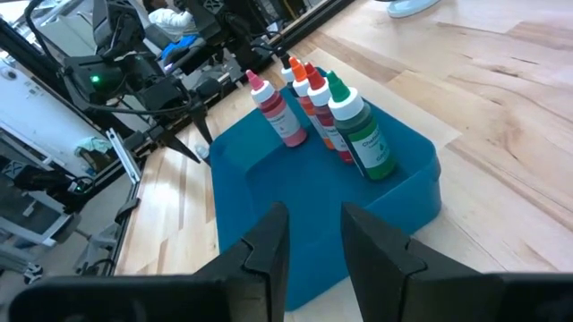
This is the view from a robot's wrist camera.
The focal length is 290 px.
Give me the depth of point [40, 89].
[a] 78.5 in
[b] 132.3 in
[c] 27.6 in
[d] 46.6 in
[b] 132.3 in
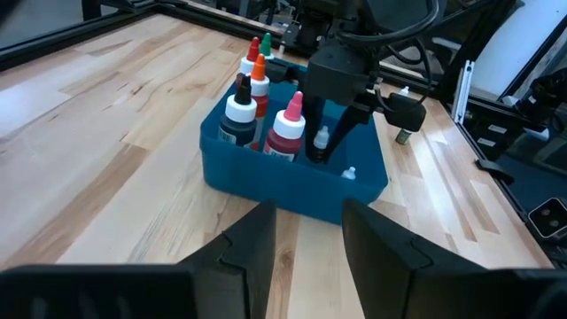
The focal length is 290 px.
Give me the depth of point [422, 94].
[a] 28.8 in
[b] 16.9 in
[a] 28.8 in
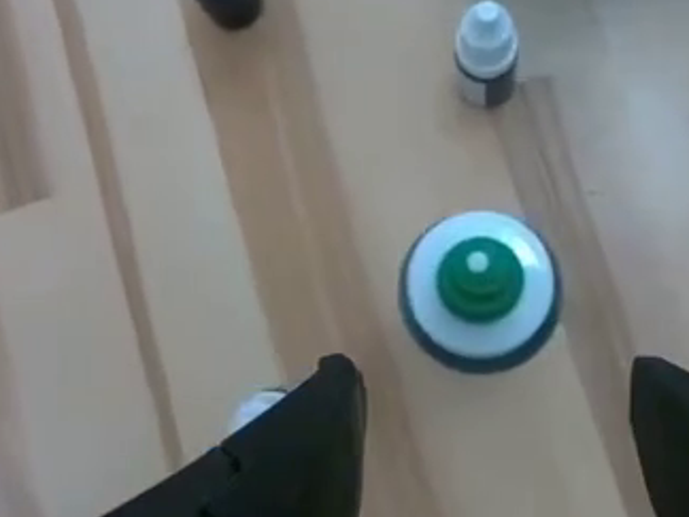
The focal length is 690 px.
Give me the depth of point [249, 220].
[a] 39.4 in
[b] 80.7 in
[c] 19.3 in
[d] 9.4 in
[d] 9.4 in
